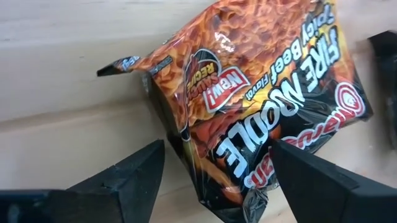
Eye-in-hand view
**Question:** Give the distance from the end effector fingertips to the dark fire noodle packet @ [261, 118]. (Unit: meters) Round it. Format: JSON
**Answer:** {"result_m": 0.03}

